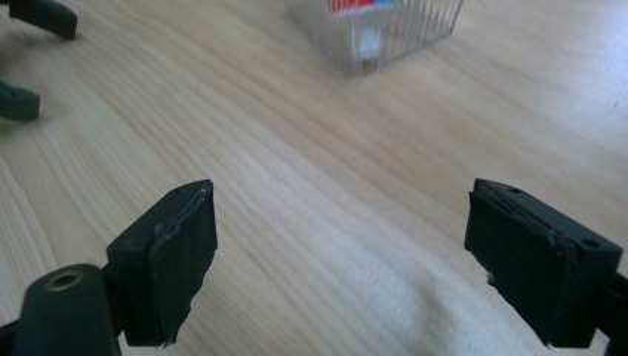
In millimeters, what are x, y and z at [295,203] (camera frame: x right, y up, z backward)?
(-9, -13, -157)

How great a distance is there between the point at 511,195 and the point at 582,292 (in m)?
0.03

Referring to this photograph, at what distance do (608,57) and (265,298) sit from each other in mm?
231

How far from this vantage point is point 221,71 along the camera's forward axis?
0.22m

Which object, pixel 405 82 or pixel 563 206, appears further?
pixel 405 82

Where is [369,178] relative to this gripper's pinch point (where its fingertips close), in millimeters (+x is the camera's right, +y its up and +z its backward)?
(19, 6, -48)

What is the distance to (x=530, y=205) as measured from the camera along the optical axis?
0.08m

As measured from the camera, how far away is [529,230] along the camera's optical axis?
0.234 feet

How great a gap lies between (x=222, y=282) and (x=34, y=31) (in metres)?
0.29

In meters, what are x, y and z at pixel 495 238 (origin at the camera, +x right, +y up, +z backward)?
(0.048, -0.016, -0.084)

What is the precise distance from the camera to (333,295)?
0.434 ft

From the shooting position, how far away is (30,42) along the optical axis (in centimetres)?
26.6

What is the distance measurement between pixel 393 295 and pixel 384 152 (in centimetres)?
7.2

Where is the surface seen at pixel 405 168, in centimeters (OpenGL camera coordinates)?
(4.6, 0.5, -16.1)

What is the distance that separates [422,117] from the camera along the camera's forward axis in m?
0.18

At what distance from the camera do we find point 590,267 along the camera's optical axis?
61mm

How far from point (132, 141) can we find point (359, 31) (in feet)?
0.48

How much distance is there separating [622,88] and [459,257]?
13.8 cm

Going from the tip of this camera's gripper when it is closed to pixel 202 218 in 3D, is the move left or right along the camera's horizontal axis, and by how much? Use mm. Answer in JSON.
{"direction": "left", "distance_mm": 38}

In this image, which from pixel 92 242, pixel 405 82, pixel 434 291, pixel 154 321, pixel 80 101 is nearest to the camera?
pixel 154 321

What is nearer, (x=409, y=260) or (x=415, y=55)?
(x=409, y=260)

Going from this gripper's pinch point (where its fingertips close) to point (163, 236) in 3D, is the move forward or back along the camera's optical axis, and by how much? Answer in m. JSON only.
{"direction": "back", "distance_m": 0.045}

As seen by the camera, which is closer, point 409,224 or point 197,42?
point 409,224

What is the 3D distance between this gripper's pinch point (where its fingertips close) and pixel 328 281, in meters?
0.04

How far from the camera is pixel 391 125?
176 millimetres

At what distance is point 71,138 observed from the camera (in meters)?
0.20

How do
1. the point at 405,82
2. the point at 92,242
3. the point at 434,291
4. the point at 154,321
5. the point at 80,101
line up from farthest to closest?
the point at 80,101 > the point at 405,82 > the point at 92,242 > the point at 434,291 > the point at 154,321
